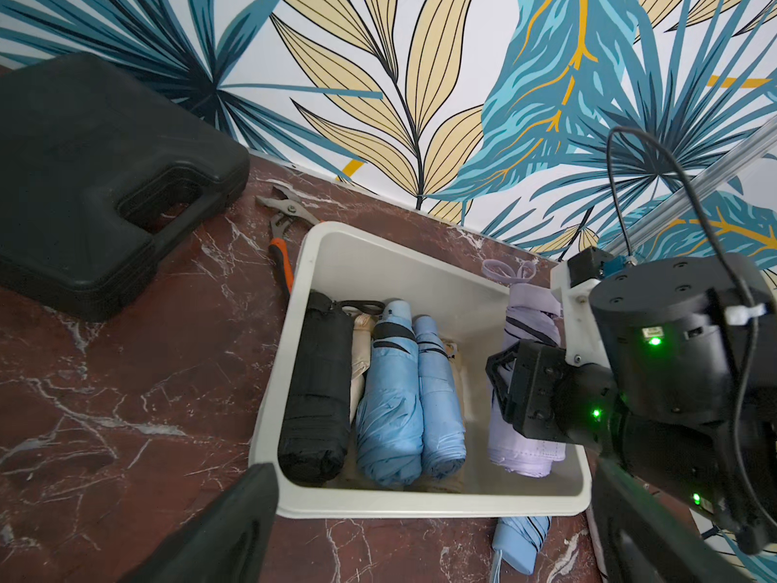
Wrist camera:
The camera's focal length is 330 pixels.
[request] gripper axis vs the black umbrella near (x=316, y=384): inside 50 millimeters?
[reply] no
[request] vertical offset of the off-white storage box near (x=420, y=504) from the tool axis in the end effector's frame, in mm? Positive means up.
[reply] -126
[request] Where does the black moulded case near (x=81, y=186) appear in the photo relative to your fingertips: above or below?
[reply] above
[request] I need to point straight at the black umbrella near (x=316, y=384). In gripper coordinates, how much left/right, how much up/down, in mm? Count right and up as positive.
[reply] (-89, -89)
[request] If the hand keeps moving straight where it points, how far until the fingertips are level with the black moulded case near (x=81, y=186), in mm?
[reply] 225
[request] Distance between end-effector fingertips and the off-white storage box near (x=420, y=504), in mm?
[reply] 144
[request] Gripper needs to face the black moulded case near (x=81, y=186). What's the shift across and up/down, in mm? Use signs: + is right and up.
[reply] (-300, 36)
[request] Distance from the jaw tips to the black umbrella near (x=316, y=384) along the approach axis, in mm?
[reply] 135
